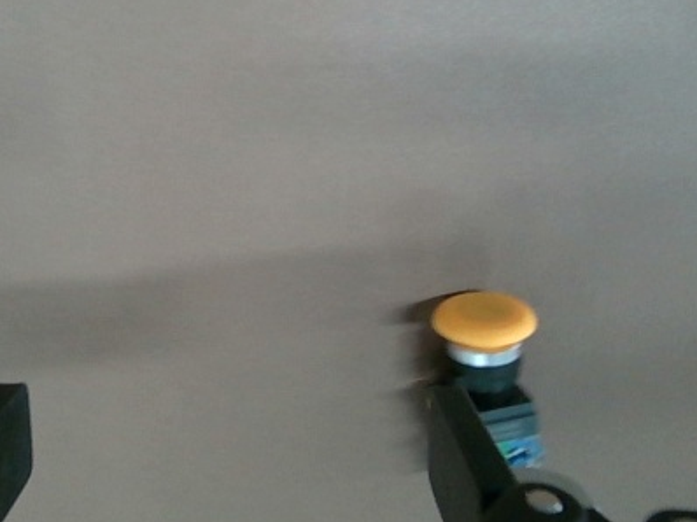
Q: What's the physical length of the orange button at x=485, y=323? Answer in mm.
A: 40 millimeters
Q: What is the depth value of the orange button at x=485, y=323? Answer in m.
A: 0.265 meters
